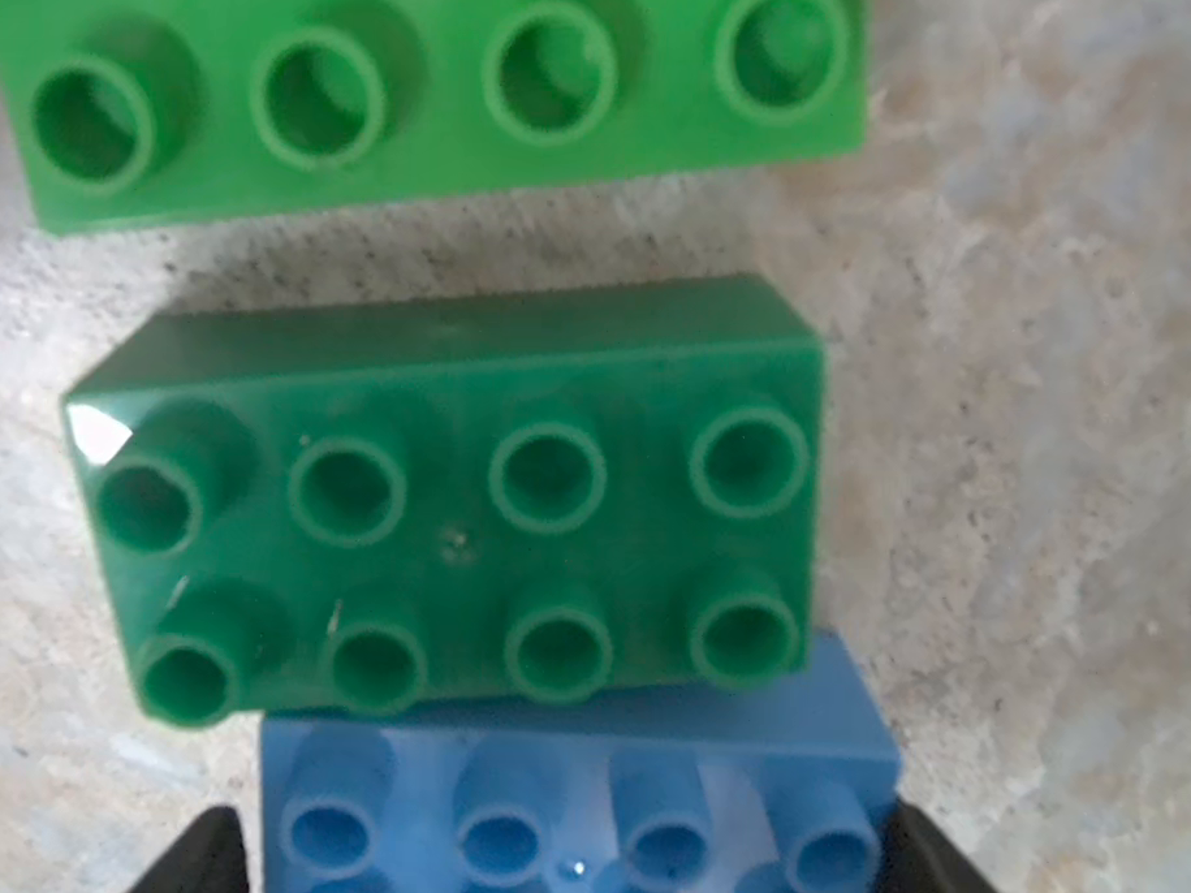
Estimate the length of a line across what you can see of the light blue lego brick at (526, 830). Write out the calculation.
Physical size ≈ 5.7 cm
Endpoints: (264, 835), (882, 824)
Apparent size = √((882 − 264)² + (835 − 824)²) = 618 px
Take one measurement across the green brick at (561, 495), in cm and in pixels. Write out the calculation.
Physical size ≈ 6.0 cm
Endpoints: (92, 526), (815, 479)
Apparent size = √((815 − 92)² + (526 − 479)²) = 725 px
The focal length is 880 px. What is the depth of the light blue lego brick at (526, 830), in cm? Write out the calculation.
Distance = focal length × physical size ÷ apparent size = 880 × 5.7 ÷ 618 = 8.1 cm
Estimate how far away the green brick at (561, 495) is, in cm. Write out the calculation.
Distance = focal length × physical size ÷ apparent size = 880 × 6.0 ÷ 725 = 7.3 cm
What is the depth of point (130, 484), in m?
0.075
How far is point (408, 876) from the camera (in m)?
0.086
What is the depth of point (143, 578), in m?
0.077
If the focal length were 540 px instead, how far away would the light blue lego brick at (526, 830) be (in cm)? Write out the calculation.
Distance = focal length × physical size ÷ apparent size = 540 × 5.7 ÷ 618 = 5.0 cm
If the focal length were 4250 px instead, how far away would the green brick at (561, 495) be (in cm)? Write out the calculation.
Distance = focal length × physical size ÷ apparent size = 4250 × 6.0 ÷ 725 = 35.2 cm
